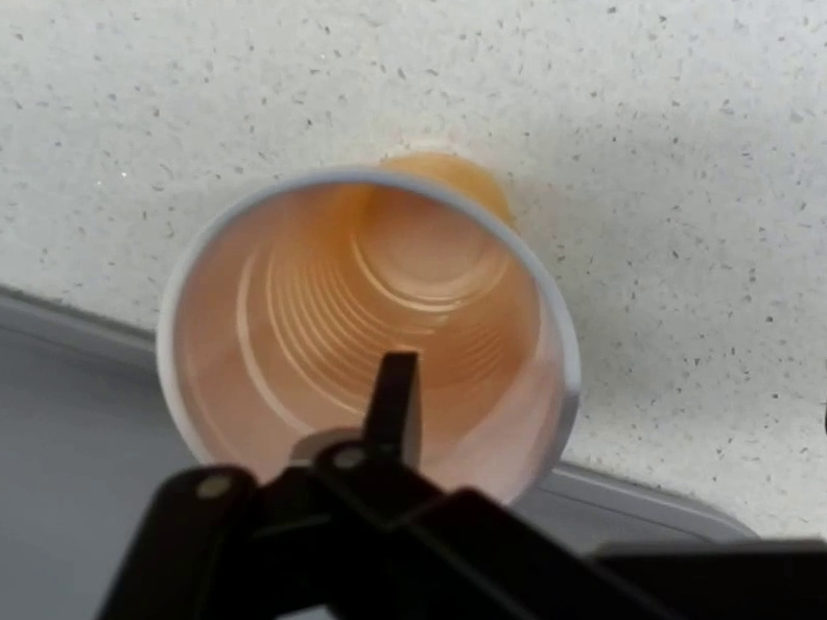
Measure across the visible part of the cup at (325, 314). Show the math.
True size ≈ 8.7 cm
Edge pixels: (163, 301), (574, 336)
Size in the image = √((574 − 163)² + (336 − 301)²) = 412 px
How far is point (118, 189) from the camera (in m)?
0.28
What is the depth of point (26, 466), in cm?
32.3
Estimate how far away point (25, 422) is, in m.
0.32
